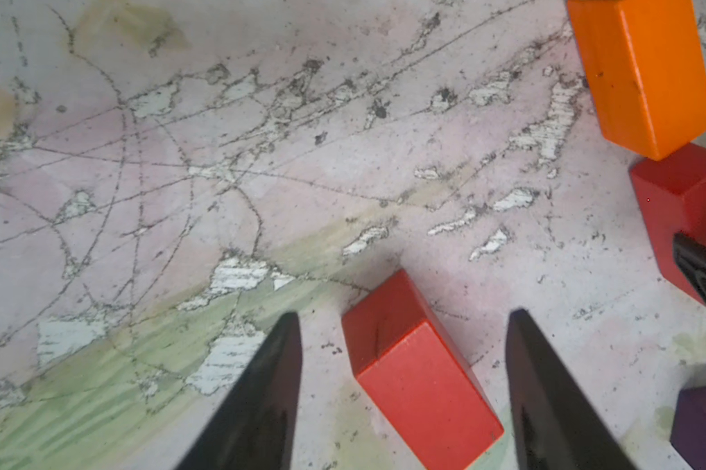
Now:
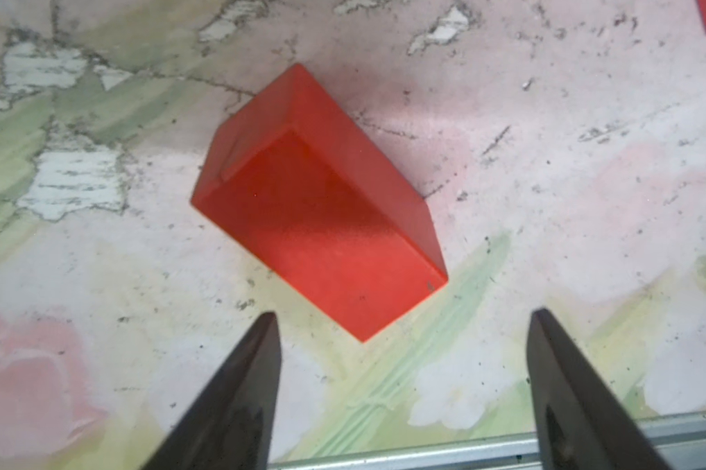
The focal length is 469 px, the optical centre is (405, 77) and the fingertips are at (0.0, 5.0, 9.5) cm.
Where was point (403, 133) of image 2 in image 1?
[461, 316]
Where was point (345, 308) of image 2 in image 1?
[435, 457]
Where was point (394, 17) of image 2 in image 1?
[463, 236]
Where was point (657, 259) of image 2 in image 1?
[628, 412]
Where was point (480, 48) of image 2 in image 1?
[512, 255]
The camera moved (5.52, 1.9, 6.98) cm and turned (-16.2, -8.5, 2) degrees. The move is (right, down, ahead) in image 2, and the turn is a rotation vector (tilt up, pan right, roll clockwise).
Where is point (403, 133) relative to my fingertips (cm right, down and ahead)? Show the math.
Match in image 1: (461, 316)
Lens distortion: small
With the camera's turn undone = (461, 316) rotated by (16.2, 8.5, -2) degrees = (531, 168)
Disparity in x = 531 - 403 = 128 px
Pixels from centre = 531 - 405 = 126 px
Depth = (focal length * move right - pixels from centre * move ahead) / disparity = (469 * 5.52 - 126 * 6.98) / 128 = (2588.88 - 879.48) / 128 = 1709.4 / 128 = 13.4 cm
Right of the camera = (x - centre x) * depth / focal length = (403 - 405) * 13.4 / 469 = -0.1 cm
Down from the camera = (y - centre y) * depth / focal length = (133 - 77) * 13.4 / 469 = 1.6 cm
From the fingertips = (right, down, depth) - fingertips = (-0.1, 1.6, 13.4) - (0.0, 5.0, 9.5) = (-0.1, -3.4, 3.9) cm
If I closed now, would that point be between the fingertips? no
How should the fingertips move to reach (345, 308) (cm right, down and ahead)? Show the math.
Match in image 1: (435, 457)
Lens distortion: small
With the camera's turn undone = (435, 457) rotated by (16.2, 8.5, -2) degrees = (505, 277)
Disparity in x = 505 - 345 = 160 px
Pixels from centre = 505 - 405 = 100 px
Depth = (focal length * move right - pixels from centre * move ahead) / disparity = (469 * 5.52 - 100 * 6.98) / 160 = (2588.88 - 698) / 160 = 1890.88 / 160 = 11.8 cm
Right of the camera ≈ -1.5 cm
Down from the camera ≈ 5.5 cm
From the fingertips = (right, down, depth) - fingertips = (-1.5, 5.5, 11.8) - (0.0, 5.0, 9.5) = (-1.5, 0.5, 2.3) cm
If I closed now, would that point be between the fingertips? no
